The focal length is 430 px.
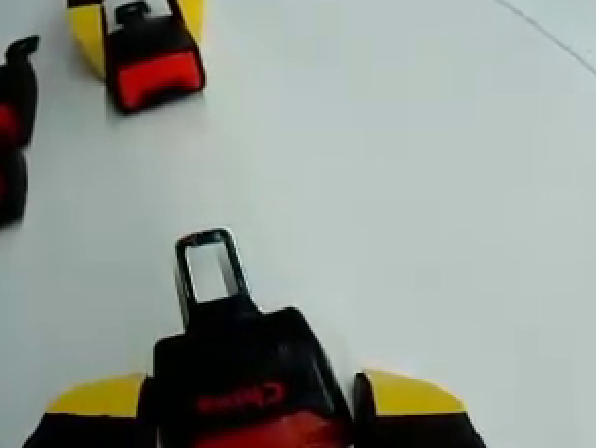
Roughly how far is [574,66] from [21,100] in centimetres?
37.4

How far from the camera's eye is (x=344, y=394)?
0.133m

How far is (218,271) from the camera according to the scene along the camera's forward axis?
0.158 meters

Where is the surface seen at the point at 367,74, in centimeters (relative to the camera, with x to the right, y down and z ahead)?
(4.2, -8.7, 24.1)

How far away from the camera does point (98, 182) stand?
189mm

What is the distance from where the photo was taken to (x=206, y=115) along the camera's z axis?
218 mm

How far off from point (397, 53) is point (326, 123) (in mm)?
87

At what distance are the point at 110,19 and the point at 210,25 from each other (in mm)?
96

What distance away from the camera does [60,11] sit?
12.79 inches

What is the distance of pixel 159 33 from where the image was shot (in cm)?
21.8

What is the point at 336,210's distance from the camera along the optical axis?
179 mm

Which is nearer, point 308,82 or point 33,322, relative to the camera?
point 33,322

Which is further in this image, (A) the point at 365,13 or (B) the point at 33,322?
(A) the point at 365,13

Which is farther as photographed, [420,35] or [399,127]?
[420,35]

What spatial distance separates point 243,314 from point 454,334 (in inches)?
2.98

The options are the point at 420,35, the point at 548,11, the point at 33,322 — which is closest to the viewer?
the point at 33,322

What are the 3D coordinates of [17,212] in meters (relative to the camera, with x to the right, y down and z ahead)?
(-0.128, -0.003, 0.168)

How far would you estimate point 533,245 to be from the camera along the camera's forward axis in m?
0.168

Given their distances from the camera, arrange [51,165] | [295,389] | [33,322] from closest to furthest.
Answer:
[295,389] → [33,322] → [51,165]

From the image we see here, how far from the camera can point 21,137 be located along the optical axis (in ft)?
0.647

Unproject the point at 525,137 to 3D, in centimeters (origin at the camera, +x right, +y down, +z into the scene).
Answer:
(12.6, -4.4, 20.9)

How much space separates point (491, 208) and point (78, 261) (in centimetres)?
18.0

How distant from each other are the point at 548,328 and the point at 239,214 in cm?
13.5
